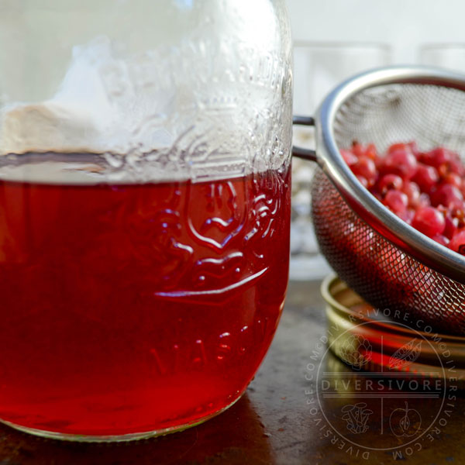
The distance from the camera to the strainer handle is 40 cm.
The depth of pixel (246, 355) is 34 cm.
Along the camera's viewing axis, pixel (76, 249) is 31 cm out.
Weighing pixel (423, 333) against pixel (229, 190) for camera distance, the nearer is pixel (229, 190).
